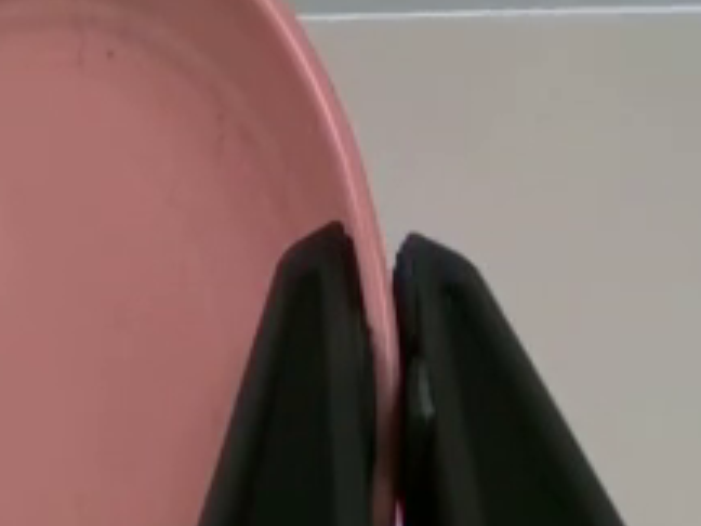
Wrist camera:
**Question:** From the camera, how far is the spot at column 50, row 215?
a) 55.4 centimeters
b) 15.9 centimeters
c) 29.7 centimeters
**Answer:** b

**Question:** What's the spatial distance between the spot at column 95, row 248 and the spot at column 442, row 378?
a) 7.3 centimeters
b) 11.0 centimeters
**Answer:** a

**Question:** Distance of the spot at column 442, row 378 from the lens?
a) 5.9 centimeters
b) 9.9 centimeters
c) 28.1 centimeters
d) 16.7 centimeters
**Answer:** b

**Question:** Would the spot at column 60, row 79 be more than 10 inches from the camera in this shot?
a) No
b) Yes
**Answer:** a

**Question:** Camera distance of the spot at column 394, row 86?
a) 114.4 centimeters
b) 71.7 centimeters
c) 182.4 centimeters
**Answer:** b

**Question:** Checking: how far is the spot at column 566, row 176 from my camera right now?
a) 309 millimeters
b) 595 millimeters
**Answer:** b

